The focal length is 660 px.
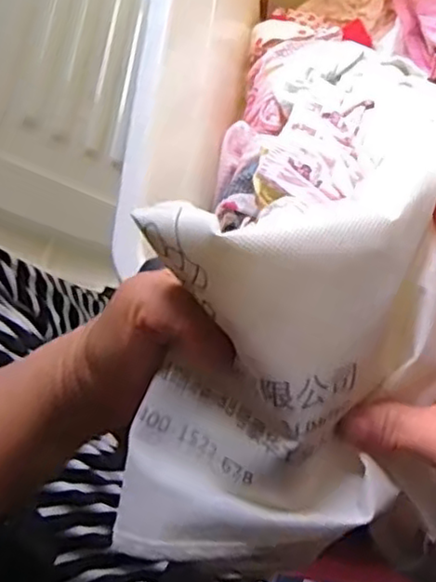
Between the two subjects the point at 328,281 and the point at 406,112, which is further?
the point at 406,112

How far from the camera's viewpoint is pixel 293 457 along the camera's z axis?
0.288 metres

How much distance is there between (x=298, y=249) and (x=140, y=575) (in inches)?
11.31

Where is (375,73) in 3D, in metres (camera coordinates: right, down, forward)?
(0.186, -0.257, 0.738)

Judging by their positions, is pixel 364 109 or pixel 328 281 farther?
pixel 364 109

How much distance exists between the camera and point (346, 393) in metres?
0.285

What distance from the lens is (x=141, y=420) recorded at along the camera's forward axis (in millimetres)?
320

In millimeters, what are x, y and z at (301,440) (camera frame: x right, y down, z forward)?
(36, 61, 282)

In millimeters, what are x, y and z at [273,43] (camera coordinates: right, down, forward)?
(73, -323, 819)

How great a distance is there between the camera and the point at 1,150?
67.6 cm

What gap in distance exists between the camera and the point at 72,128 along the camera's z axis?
735 millimetres

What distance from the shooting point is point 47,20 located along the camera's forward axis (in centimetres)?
70.6

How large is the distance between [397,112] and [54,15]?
0.390 m

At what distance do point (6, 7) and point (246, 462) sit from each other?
1.855 ft

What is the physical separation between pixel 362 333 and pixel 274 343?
3.8 centimetres

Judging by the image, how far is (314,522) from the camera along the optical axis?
298mm

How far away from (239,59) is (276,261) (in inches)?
25.01

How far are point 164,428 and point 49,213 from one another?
0.460 m

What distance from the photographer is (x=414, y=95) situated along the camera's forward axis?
69.9cm

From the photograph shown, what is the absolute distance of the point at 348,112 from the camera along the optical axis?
2.192 ft
